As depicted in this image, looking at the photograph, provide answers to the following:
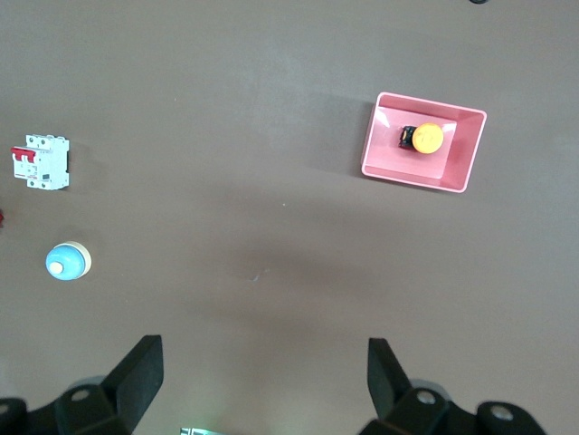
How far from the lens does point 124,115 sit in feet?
1.758

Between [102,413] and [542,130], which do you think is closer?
[102,413]

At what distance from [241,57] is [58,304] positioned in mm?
524

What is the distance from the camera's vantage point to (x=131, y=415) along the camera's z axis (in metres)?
0.120

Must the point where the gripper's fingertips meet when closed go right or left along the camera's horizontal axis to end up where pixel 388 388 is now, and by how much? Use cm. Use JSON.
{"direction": "right", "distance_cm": 4.3}

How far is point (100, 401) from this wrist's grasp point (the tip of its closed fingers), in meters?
0.075

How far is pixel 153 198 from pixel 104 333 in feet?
0.889

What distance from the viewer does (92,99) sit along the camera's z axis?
532 millimetres

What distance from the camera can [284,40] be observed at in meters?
0.503

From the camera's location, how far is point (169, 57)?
0.514m

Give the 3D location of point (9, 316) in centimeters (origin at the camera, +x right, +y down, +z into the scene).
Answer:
(-50.6, 17.5, 62.2)

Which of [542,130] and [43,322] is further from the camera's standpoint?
[43,322]

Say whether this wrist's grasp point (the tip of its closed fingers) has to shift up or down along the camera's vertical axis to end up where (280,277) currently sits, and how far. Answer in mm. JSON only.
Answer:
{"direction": "down", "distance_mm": 38}

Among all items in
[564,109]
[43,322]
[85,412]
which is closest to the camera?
[85,412]

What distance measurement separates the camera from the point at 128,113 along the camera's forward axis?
53.5 cm

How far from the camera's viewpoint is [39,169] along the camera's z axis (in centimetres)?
51.5

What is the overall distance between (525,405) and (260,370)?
0.477 m

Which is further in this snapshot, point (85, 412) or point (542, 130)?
point (542, 130)

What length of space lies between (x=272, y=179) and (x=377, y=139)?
17.1 centimetres

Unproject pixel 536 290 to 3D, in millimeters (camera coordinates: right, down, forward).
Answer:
(404, 118, 572)

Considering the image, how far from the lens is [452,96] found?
0.511 metres

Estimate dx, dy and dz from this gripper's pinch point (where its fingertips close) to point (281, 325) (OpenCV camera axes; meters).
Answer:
(-0.006, 0.124, 0.440)

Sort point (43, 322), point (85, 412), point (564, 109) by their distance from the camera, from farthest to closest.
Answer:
point (43, 322) → point (564, 109) → point (85, 412)

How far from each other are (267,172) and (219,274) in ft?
0.619

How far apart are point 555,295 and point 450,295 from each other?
17.3 cm

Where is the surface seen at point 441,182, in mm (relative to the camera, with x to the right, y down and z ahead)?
(220, -53, 514)

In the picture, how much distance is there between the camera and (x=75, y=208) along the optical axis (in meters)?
0.572
